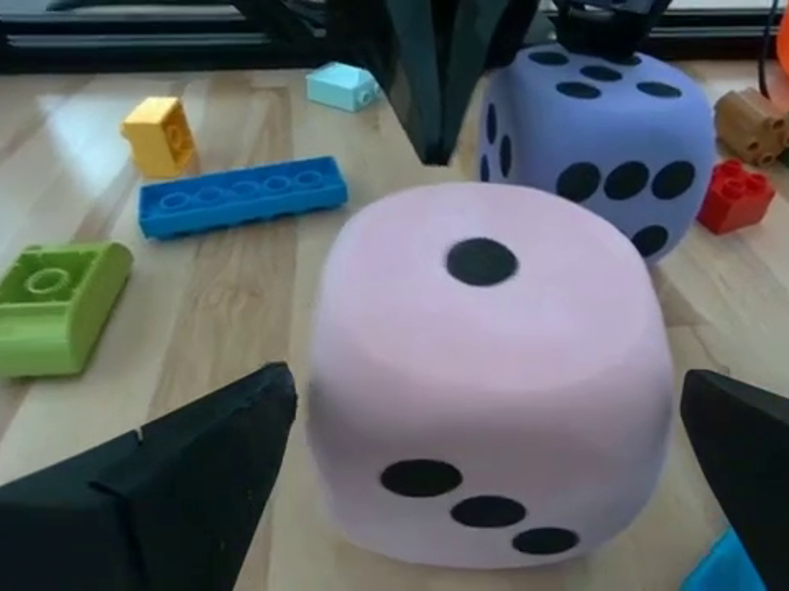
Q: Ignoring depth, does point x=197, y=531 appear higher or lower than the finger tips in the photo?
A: lower
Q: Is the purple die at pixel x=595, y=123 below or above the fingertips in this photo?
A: above
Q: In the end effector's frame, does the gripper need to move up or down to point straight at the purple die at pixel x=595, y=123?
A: up
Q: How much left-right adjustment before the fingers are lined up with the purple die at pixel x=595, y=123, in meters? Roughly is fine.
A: 0.04 meters to the right
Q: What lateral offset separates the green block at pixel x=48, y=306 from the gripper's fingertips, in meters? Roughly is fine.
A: 0.15 meters to the left
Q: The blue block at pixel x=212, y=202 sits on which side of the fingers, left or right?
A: left
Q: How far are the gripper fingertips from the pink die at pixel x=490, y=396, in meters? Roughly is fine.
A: 0.01 meters
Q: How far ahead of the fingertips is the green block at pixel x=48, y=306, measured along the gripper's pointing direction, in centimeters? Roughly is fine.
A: 8 centimeters
